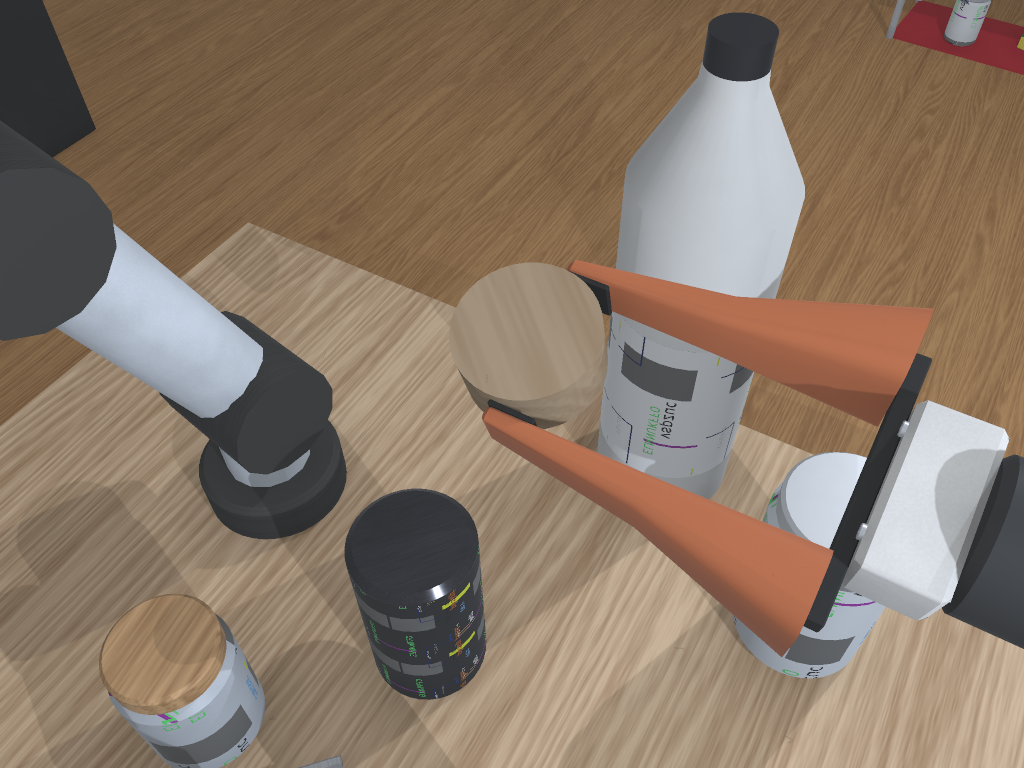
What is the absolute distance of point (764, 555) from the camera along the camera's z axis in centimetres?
23.9

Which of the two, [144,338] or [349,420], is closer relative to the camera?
[144,338]

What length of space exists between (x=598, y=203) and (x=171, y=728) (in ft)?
4.843

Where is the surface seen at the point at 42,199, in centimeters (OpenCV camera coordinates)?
(-17.0, -6.7, 32.2)

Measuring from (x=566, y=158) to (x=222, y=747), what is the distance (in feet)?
5.167

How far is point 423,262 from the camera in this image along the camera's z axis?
165.8 cm

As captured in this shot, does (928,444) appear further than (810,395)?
No

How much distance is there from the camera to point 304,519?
0.570 m

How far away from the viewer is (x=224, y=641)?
0.441m

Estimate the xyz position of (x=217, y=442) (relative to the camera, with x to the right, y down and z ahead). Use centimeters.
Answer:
(-16.8, 3.3, 50.7)

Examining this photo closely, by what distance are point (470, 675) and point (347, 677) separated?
0.240ft

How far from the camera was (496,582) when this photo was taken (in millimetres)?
555

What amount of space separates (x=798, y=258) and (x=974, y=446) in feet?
4.858

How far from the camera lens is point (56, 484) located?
23.94 inches

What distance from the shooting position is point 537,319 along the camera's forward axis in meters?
0.290

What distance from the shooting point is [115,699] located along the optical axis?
431mm

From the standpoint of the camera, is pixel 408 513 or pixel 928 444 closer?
pixel 928 444

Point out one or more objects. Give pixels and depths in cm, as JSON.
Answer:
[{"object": "cylinder", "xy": [531, 342], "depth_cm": 28.7}, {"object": "bottle", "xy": [705, 234], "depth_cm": 41.2}]
